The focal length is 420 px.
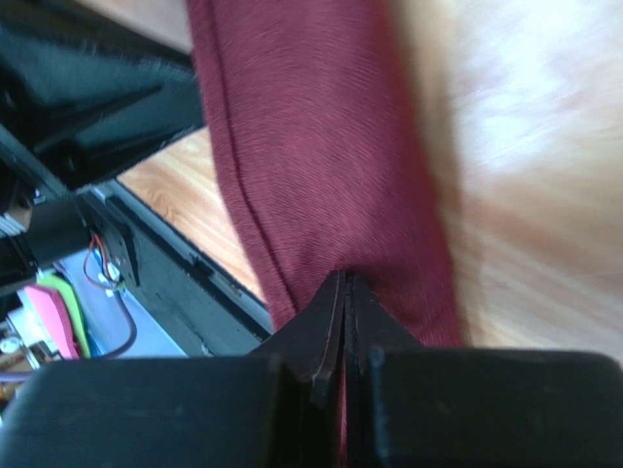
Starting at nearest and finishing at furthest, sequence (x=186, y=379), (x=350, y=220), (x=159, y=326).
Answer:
(x=186, y=379) < (x=350, y=220) < (x=159, y=326)

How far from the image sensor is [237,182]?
0.156 metres

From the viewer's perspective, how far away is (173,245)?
0.354 metres

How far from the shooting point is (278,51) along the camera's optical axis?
0.442 feet

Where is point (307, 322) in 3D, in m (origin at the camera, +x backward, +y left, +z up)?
(-0.098, 0.001, -0.021)

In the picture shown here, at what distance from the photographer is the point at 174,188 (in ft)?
0.954

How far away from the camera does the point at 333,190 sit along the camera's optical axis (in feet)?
0.449

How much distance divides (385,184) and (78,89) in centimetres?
11.4

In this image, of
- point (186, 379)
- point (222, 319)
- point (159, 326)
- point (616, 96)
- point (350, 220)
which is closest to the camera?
point (186, 379)

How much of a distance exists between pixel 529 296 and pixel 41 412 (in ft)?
0.418

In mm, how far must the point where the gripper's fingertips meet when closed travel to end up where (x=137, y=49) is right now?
109

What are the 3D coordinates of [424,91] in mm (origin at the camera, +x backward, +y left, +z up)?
(-124, -34, 43)

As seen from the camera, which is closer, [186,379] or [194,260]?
[186,379]

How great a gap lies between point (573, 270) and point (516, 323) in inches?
1.14

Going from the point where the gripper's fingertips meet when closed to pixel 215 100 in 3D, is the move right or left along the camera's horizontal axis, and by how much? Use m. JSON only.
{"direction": "left", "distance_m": 0.045}

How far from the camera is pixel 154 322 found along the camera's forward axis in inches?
17.88

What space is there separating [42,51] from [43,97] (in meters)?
0.018

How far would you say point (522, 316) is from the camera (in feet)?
0.425

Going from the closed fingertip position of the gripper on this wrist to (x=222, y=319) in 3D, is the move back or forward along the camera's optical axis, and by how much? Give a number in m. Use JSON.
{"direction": "forward", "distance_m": 0.171}

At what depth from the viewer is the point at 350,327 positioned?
9.5 cm

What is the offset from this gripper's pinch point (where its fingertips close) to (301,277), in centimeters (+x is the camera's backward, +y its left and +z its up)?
(-0.3, 1.5, 0.1)

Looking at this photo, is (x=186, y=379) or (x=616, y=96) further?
(x=616, y=96)

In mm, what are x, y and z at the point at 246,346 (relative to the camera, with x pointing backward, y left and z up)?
(-306, 46, -81)

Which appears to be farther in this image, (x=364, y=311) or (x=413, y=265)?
(x=413, y=265)

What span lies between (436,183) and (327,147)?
3.7 cm

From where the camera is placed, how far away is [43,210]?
1.381 ft

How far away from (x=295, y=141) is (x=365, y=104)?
0.027 meters
